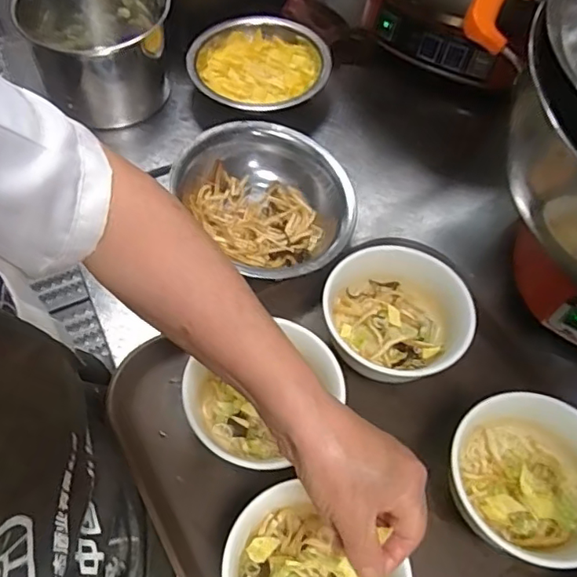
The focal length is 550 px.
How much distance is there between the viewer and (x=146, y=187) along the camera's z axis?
32.7cm

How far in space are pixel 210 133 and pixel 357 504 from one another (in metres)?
0.45

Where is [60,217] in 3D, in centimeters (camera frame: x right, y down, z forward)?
(-12.6, -3.8, 29.5)

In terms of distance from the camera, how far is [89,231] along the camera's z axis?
0.31 metres

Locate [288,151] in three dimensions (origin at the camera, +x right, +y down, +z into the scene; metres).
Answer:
(-0.003, -0.153, 0.637)

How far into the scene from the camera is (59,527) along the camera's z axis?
0.839 ft

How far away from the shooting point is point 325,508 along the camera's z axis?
29.7 cm

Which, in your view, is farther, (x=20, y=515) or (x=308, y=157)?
(x=308, y=157)

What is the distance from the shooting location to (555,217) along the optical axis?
497 millimetres

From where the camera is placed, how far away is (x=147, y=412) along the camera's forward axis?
0.49 m

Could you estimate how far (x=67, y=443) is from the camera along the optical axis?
0.27 metres

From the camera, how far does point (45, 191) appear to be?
28.4 cm

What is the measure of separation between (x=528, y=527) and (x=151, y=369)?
34.4cm

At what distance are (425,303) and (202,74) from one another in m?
0.41

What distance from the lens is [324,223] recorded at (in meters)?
0.63

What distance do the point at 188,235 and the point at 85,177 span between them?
0.213 feet

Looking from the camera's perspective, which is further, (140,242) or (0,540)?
(140,242)

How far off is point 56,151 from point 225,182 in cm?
34.9

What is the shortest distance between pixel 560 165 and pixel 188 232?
40.0 cm

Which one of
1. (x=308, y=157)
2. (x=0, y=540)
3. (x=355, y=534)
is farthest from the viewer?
(x=308, y=157)

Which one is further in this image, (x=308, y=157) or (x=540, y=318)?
(x=308, y=157)

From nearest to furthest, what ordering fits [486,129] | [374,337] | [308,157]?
[374,337]
[308,157]
[486,129]

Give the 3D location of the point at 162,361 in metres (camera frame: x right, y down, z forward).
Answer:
(-0.122, 0.071, 0.514)
